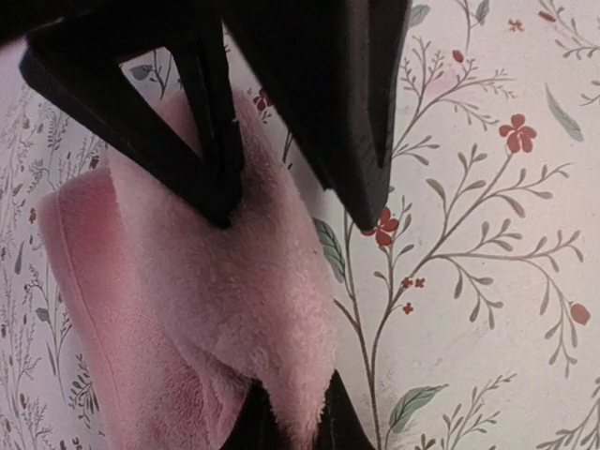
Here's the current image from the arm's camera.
the pink towel seen at (272, 318) L-R distance from jaws - left by 0.7 centimeters
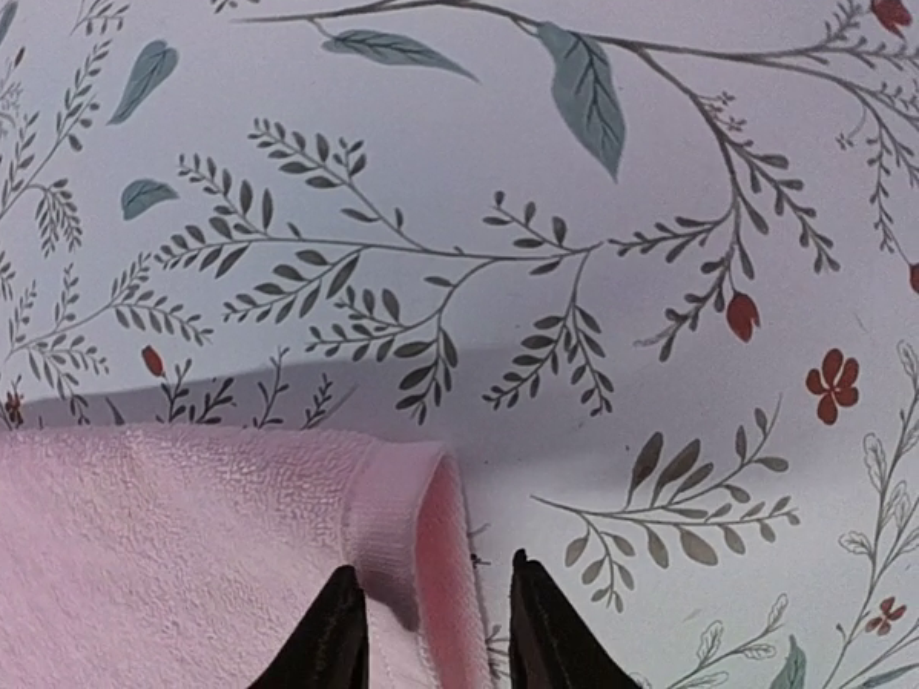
the pink towel seen at (143, 557) L-R distance from jaws - left by 8.7 centimeters
